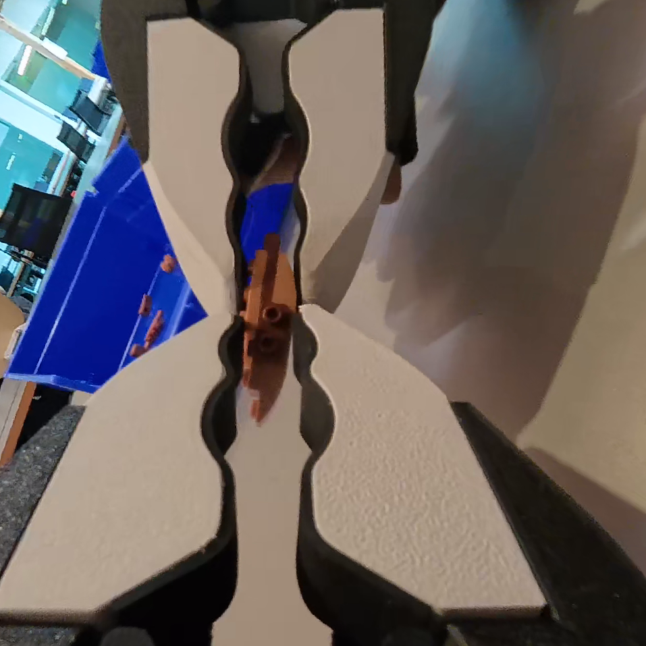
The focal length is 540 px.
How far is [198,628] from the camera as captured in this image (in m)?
0.07

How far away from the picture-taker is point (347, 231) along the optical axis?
0.496 feet

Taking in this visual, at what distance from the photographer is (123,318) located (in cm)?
56.6

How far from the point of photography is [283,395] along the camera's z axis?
0.947ft

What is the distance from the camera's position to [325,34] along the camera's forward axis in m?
0.16

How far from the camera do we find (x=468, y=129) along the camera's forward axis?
25.9 cm

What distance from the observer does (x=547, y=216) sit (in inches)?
7.93

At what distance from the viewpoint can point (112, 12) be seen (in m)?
0.16
